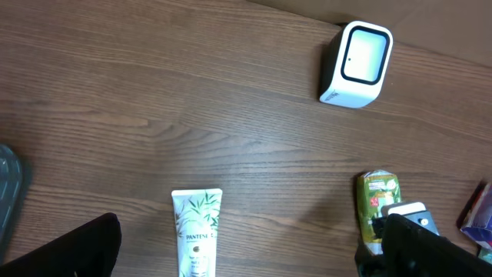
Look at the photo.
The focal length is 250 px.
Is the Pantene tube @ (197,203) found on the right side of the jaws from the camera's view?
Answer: No
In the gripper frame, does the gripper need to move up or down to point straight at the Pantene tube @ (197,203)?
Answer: Down
